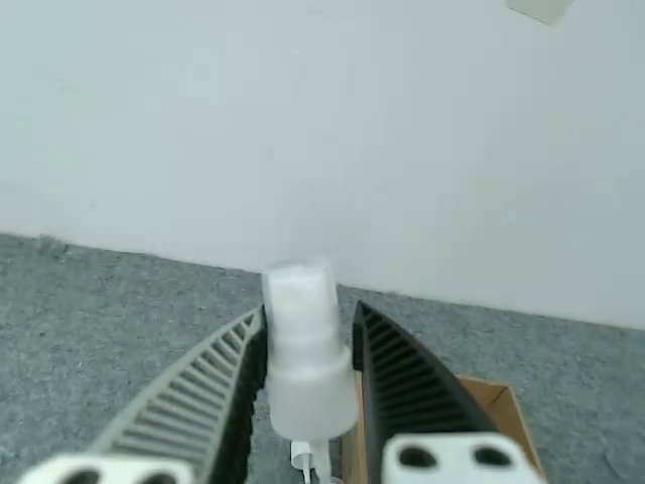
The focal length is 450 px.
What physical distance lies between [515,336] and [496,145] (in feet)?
0.90

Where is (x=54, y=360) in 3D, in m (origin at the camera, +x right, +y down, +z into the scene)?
(-0.269, 0.115, 0.460)

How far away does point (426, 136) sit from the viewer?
54.8 cm

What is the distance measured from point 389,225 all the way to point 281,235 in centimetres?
15.6

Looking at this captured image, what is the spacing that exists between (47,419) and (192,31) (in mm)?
404

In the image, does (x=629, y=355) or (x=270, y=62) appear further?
(x=629, y=355)

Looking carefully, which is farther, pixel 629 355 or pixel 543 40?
pixel 629 355

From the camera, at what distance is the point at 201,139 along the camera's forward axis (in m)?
0.56

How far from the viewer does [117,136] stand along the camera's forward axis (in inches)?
21.94

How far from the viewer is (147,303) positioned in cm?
53.7

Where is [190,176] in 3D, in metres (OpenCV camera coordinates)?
(-0.172, -0.091, 0.597)

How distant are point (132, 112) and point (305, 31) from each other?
22.4cm

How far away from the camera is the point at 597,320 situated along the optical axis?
0.74 metres

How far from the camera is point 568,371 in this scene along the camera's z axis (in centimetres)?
61.5

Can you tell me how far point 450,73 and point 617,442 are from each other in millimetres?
479

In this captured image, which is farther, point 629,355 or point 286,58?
point 629,355

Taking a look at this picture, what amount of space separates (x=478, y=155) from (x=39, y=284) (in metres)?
0.54

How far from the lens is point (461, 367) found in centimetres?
58.3

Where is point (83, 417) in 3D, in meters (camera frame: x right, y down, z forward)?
(-0.224, 0.161, 0.427)

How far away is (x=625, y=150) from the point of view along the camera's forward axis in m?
0.54

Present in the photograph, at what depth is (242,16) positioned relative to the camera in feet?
1.52
